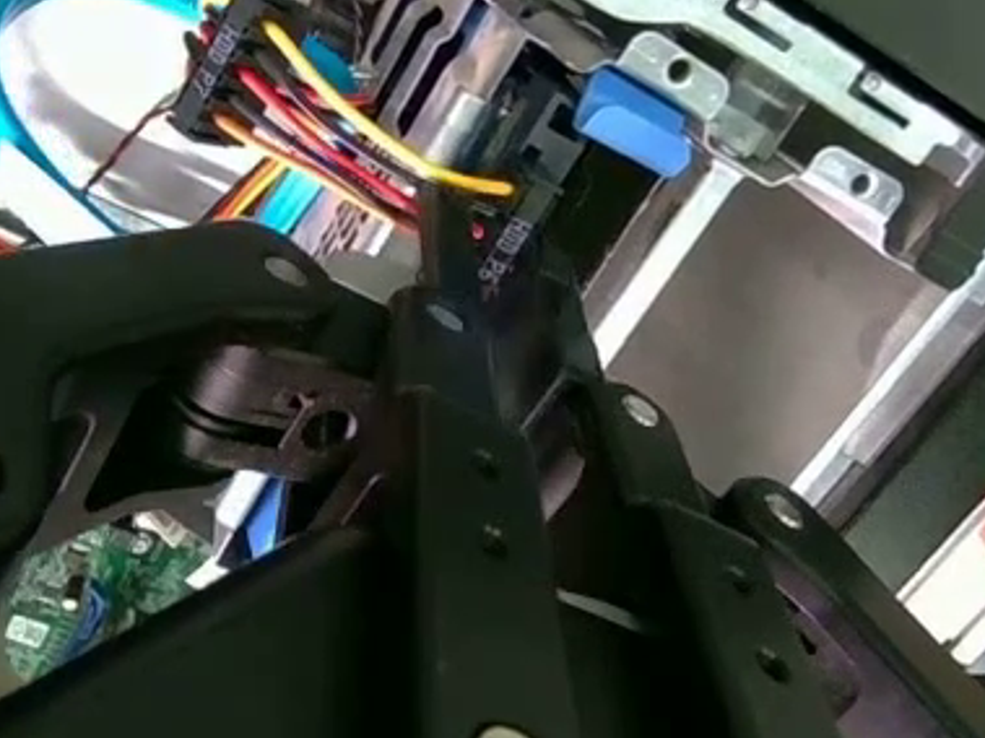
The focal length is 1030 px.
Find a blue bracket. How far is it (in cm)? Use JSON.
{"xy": [635, 110], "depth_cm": 14.3}
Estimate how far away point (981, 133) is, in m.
0.142
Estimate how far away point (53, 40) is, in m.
0.282
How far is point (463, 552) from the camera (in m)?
0.081
